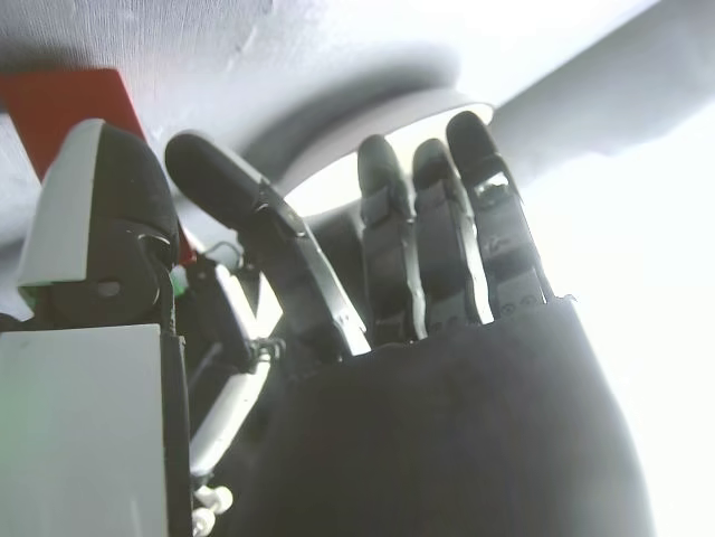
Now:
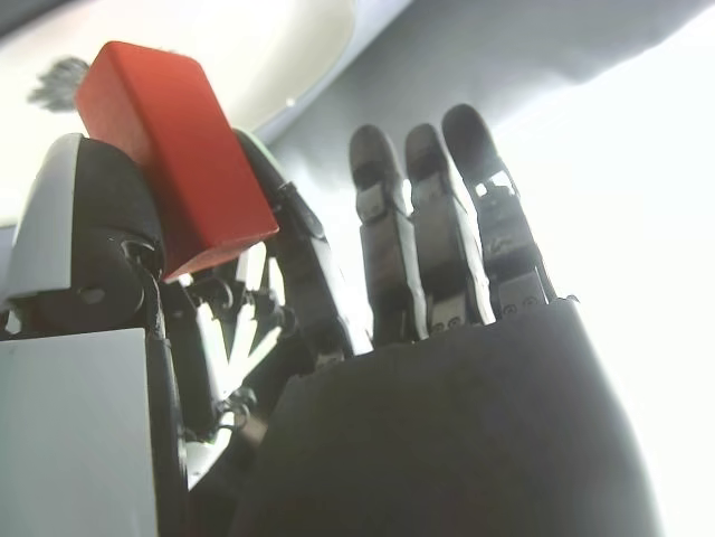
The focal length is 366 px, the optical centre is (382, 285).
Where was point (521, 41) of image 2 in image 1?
[581, 129]
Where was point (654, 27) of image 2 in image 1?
[678, 124]
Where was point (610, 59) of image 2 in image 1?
[647, 144]
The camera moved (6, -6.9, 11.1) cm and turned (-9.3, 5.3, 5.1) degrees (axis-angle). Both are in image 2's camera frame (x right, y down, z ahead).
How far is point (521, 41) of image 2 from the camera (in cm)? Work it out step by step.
Same point in image 1: (581, 129)
Lens distortion: small
Without the rotation = (581, 129) rotated by (9.3, -5.3, -5.1) degrees = (537, 45)
Shift in x = 537 - 521 = 16 px
Pixels from centre = 537 - 382 = 155 px
Depth = (focal length * move right - pixels from centre * move ahead) / shift = (366 * 6 - 155 * 11.1) / 16 = (2196 - 1720.5) / 16 = 475.5 / 16 = 29.7 cm
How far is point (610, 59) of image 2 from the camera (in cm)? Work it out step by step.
Same point in image 1: (647, 144)
Lens distortion: small
Without the rotation = (647, 144) rotated by (9.3, -5.3, -5.1) degrees = (602, 59)
Shift in x = 602 - 610 = -8 px, too small to triangulate
Depth ≈ 28.4 cm
